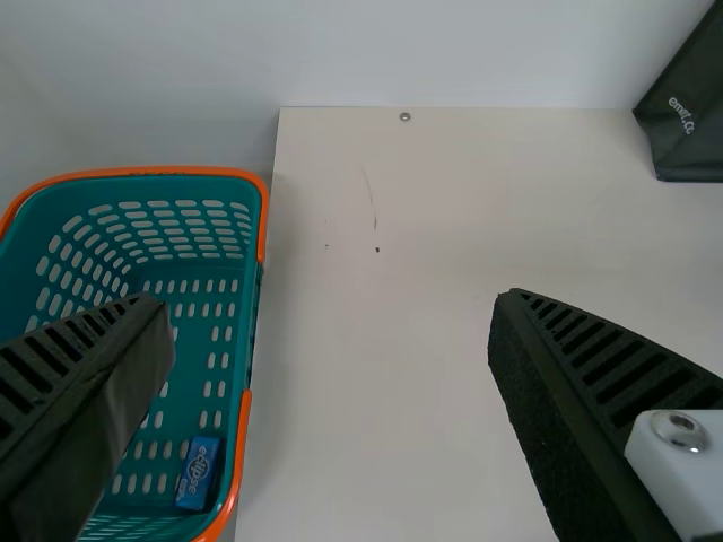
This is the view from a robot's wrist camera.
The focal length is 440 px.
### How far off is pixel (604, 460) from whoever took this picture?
~2.6in.

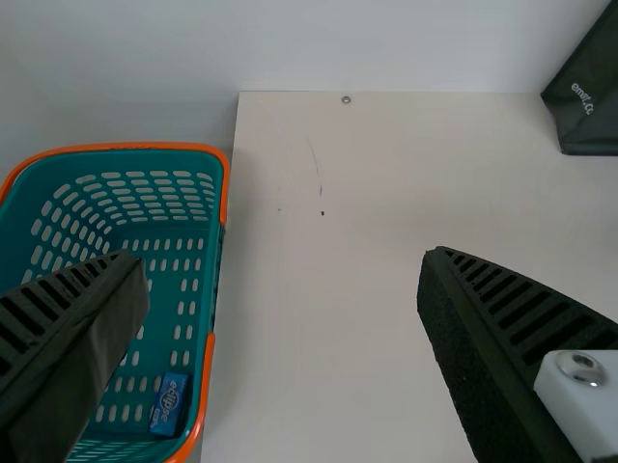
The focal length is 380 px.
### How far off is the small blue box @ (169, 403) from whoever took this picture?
~19.7in.

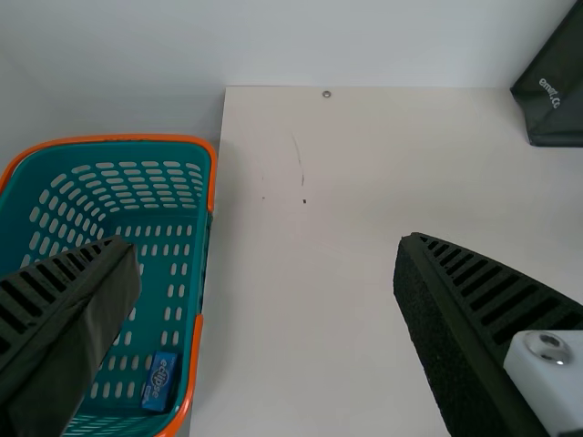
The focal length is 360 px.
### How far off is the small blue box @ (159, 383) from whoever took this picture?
~19.7in.

